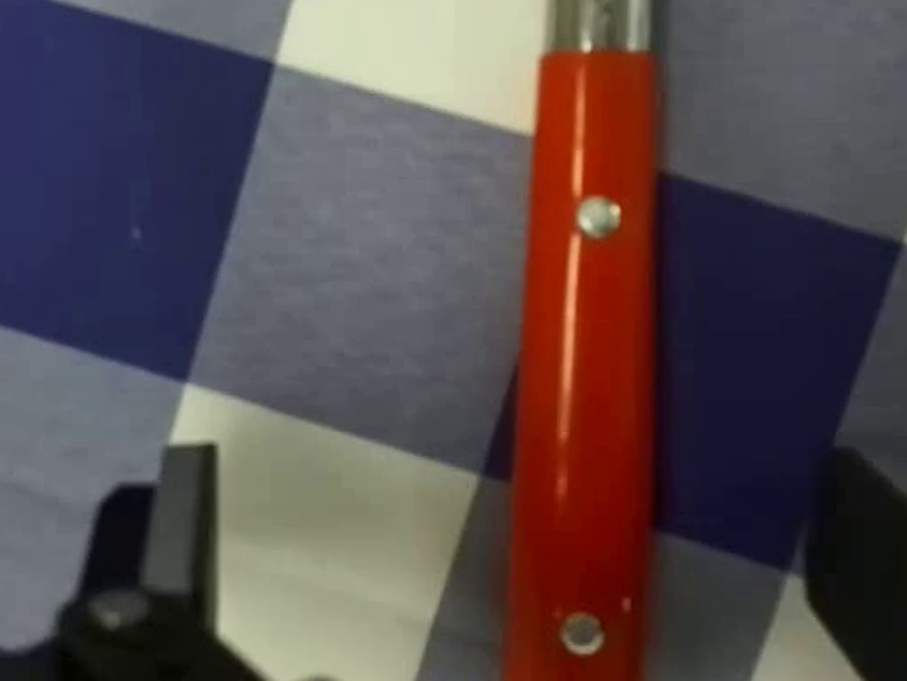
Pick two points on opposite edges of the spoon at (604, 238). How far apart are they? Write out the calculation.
Real size: about 1.5 cm
Edge pixels: (526, 235), (656, 241)
Apparent size = sqrt((656 - 526)^2 + (241 - 235)^2) = 130 px
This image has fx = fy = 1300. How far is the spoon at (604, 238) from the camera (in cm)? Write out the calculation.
Depth = focal length * real size / apparent size = 1300 * 1.5 / 130 = 15.0 cm
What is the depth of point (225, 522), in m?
0.175
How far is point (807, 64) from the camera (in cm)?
15.9
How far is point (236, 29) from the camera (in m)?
0.168
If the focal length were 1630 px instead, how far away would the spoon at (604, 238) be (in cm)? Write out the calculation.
Depth = focal length * real size / apparent size = 1630 * 1.5 / 130 = 18.8 cm
